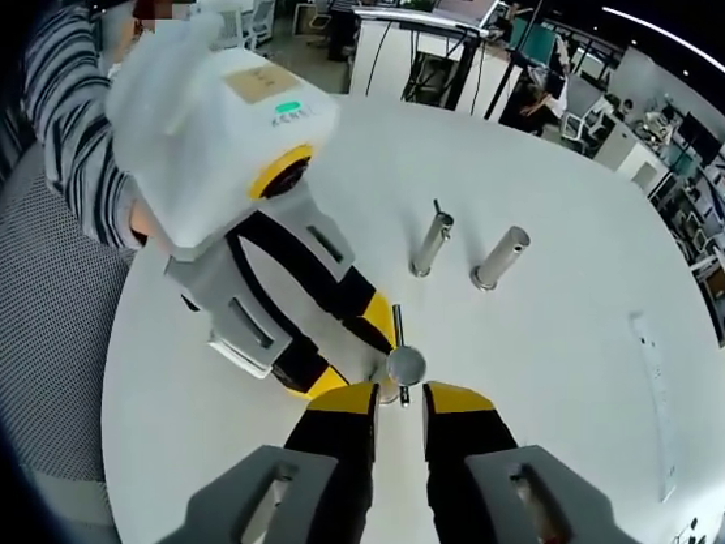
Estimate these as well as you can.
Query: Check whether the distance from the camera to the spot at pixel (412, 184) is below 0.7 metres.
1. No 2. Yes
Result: 2
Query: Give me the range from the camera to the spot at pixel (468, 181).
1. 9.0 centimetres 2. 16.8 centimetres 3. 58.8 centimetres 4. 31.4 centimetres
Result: 4
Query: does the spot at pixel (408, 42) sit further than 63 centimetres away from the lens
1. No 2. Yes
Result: 2
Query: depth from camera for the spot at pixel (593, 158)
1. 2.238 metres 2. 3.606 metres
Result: 1
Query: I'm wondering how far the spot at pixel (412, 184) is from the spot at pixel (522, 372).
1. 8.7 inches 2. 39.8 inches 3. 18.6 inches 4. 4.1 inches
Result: 1
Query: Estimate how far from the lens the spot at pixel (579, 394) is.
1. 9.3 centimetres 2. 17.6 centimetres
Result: 2
